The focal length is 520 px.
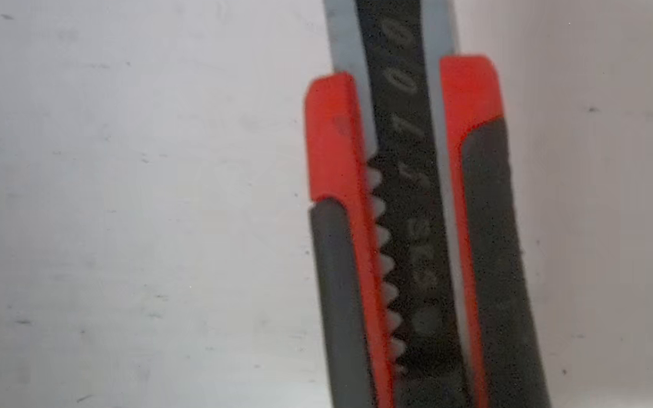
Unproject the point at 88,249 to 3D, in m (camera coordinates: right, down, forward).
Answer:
(-0.057, 0.012, 0.154)

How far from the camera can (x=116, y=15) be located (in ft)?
0.491

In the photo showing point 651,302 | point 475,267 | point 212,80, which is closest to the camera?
point 475,267

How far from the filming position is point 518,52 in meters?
0.123

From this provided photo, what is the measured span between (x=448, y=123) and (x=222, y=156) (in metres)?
0.081

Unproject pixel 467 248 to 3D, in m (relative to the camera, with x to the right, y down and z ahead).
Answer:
(0.020, 0.006, 0.071)

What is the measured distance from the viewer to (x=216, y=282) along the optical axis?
0.145 meters

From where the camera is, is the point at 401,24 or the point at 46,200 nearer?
the point at 401,24

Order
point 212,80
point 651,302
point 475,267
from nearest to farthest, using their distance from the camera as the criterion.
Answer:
point 475,267, point 651,302, point 212,80

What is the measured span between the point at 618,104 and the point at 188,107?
4.21 inches

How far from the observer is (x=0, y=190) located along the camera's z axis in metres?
0.159

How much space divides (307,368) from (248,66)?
7.3cm

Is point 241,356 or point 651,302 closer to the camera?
point 651,302

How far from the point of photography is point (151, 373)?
15.1 centimetres

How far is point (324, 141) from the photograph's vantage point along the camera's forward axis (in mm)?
78

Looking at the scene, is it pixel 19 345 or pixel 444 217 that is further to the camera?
pixel 19 345

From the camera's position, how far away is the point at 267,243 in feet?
0.462

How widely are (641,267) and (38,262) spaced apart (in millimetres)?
155

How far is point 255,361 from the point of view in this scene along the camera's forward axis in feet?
0.469

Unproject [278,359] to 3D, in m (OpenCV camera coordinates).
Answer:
(-0.011, 0.038, 0.141)

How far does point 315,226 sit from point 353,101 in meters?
0.018

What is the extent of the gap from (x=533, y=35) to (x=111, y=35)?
10.4 cm

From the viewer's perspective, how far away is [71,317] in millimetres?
156
